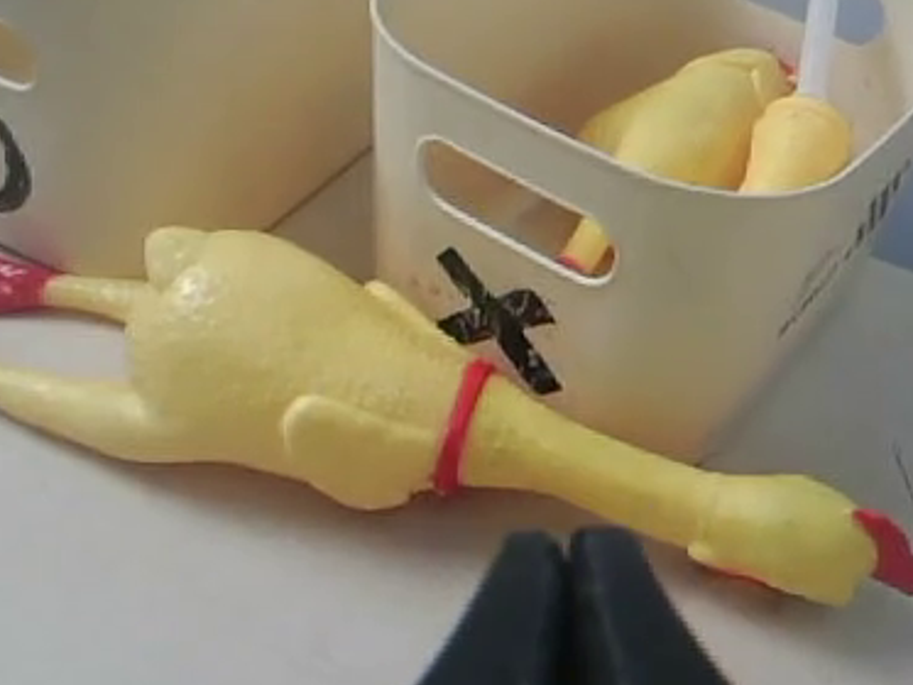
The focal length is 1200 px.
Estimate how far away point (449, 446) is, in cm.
38.8
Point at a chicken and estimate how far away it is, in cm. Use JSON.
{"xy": [272, 365], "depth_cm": 38.3}
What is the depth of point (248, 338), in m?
0.384
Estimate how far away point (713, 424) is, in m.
0.446
